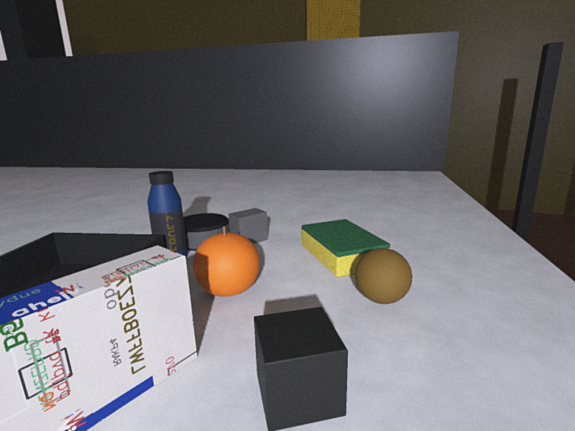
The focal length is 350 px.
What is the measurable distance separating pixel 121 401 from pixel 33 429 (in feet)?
0.168

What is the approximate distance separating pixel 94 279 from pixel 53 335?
1.58 inches

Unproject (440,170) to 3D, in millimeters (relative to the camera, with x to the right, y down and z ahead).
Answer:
(476, -139, 1084)

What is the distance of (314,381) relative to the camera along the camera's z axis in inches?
8.50

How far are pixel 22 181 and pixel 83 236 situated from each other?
85.9 centimetres

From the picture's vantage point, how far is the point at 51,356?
20.0cm

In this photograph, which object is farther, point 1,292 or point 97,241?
point 97,241

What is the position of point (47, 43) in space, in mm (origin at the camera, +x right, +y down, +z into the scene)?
(-1400, -1002, 2037)

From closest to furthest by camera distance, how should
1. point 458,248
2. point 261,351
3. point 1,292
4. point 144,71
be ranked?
point 261,351
point 1,292
point 458,248
point 144,71

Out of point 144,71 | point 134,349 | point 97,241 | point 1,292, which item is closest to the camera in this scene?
point 134,349

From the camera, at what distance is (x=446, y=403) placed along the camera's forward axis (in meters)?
0.238

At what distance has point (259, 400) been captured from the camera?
24.4 cm

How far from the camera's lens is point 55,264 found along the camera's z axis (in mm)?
463

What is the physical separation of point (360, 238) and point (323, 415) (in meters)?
0.259

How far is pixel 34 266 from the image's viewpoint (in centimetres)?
43.0

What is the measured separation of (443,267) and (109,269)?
0.376 metres

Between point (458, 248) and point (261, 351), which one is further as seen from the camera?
point (458, 248)

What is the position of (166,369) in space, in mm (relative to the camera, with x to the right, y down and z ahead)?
(-92, 117, 265)

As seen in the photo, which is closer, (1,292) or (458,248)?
(1,292)

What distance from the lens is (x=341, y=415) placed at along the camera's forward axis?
22.9 cm

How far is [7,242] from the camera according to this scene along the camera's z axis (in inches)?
22.21

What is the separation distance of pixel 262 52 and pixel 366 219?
721 millimetres

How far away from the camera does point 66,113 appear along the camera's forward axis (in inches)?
50.73
